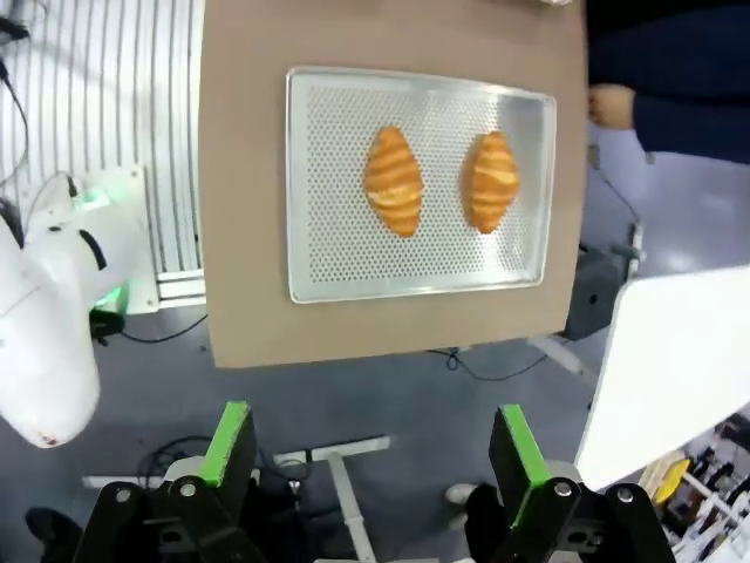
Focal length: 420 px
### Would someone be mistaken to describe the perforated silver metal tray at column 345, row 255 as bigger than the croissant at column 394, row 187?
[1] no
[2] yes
[1] no

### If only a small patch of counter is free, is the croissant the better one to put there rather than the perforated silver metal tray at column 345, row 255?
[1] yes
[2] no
[1] yes

